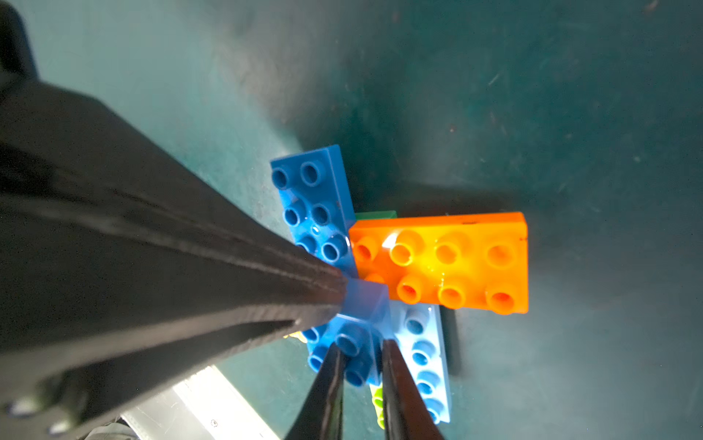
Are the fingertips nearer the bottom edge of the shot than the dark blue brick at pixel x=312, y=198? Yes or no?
Yes
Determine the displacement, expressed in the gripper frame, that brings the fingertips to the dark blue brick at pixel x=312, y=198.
Left: 1.8 cm, up: 4.7 cm and forward: 3.6 cm
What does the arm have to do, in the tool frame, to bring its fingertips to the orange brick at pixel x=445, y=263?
Right: 3.3 cm, up: 3.5 cm and forward: 1.0 cm
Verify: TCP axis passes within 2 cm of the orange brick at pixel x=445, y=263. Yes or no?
No
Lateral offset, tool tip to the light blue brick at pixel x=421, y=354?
Right: 3.1 cm
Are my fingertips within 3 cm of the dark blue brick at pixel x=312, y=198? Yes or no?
No
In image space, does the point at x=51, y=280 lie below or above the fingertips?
Above
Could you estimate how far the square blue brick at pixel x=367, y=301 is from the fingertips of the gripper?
2.2 cm
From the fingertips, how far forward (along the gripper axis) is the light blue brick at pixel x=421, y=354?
1.2 cm
